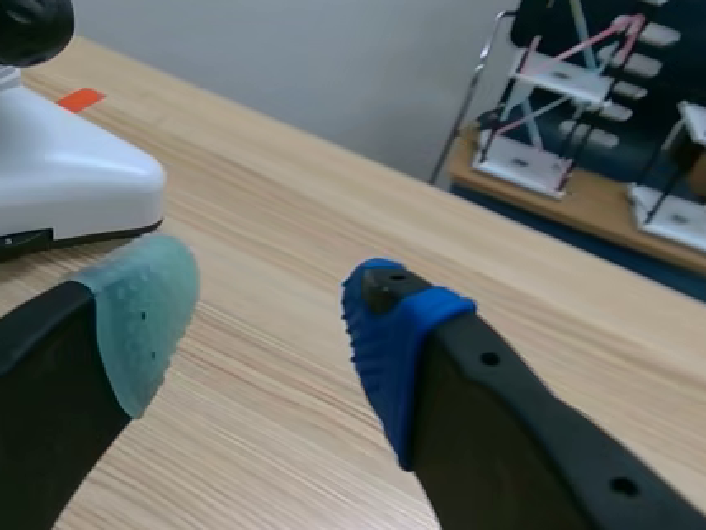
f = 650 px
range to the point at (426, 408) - 3.4 in
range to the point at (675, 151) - 48.1 in
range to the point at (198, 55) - 53.2 in
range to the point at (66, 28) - 11.3 in
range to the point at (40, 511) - 3.1 in
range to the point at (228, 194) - 16.9 in
